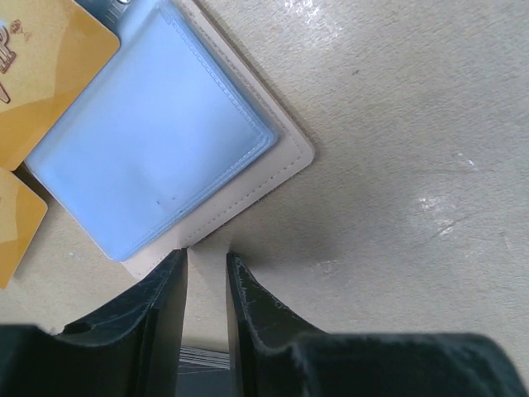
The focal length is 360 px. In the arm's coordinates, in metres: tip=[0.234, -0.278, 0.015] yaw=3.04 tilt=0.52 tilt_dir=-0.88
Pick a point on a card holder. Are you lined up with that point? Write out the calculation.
Card holder: pixel (159, 132)
Going straight down, the gripper lands at: (212, 252)
Offset right in the image ≈ -0.017 m
Offset up in the image ≈ 0.054 m
Image right, in the arm's axes = (cos(yaw), sin(yaw)) = (cos(3.04), sin(3.04)) = (-0.995, 0.101)
Image up, in the arm's axes = (-sin(yaw), cos(yaw)) = (-0.101, -0.995)
Move = offset right · image right + offset up · image up = -0.017 · (-0.995, 0.101) + 0.054 · (-0.101, -0.995) = (0.011, -0.055) m
Target = tip + move = (0.234, -0.278) + (0.011, -0.055) = (0.245, -0.333) m
Length of the move = √(0.011² + (-0.055)²) = 0.056 m
Lined up (within 0.02 m)? 0.056 ≥ 0.02, so no
